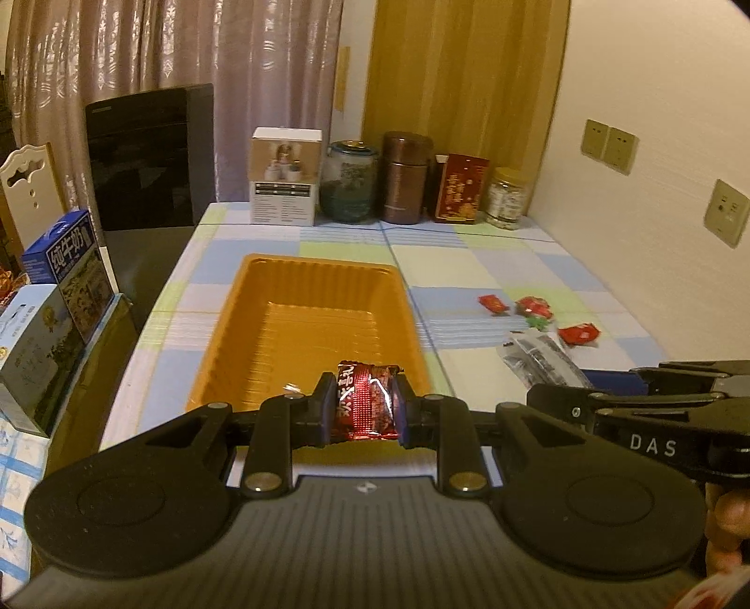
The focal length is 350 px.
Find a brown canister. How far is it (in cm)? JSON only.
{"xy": [407, 153], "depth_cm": 68.8}
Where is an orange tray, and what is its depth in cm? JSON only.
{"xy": [293, 318], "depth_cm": 46.9}
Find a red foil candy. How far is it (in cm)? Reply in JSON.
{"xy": [365, 396], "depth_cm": 14.6}
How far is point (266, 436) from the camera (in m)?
0.08
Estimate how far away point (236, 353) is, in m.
0.36
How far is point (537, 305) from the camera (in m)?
0.51
